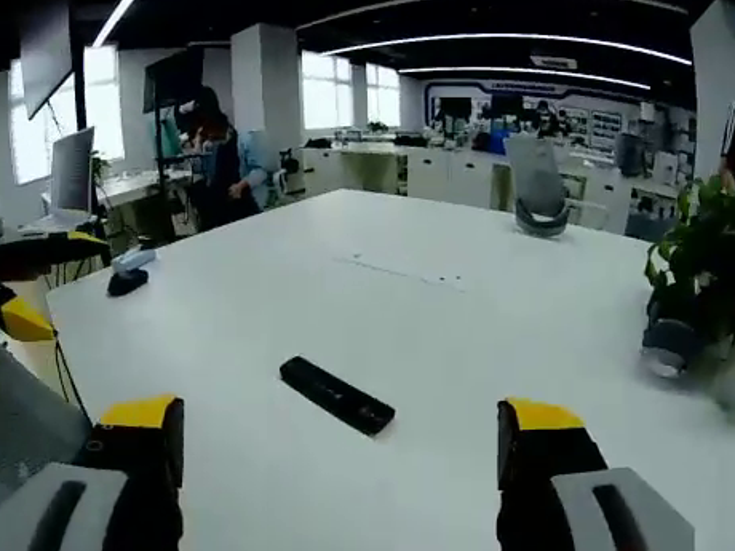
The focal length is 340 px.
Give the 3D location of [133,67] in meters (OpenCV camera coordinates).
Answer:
(-3.046, -2.692, 2.965)

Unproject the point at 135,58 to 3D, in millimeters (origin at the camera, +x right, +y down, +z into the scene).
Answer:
(-3040, -2835, 2929)

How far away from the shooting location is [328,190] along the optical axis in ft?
11.315

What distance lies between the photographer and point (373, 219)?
1001 mm

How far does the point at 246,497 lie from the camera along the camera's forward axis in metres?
0.242

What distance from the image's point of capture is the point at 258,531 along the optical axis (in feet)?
0.695

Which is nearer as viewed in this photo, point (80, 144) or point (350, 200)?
point (80, 144)

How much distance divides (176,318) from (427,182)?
8.465 feet

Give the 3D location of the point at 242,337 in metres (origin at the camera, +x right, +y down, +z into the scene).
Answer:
(-0.185, 0.095, 0.470)

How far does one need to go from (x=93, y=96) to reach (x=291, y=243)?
428.8 cm

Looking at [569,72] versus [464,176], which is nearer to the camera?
[464,176]

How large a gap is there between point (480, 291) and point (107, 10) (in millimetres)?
4293

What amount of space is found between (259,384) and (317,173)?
3.317 meters

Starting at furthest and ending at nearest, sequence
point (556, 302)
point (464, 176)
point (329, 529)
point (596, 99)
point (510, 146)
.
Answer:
point (596, 99) > point (464, 176) > point (510, 146) > point (556, 302) > point (329, 529)

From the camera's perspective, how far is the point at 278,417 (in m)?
0.338

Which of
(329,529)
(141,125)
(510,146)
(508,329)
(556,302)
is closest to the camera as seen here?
(329,529)

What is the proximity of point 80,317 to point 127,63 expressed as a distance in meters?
4.512

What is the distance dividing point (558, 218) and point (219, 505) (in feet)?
3.233

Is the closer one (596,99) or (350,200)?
(350,200)

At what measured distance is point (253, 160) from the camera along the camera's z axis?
2.201m

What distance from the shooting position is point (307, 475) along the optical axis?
27.3 cm

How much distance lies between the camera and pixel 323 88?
4.788 m

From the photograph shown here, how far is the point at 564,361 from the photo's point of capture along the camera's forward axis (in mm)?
400
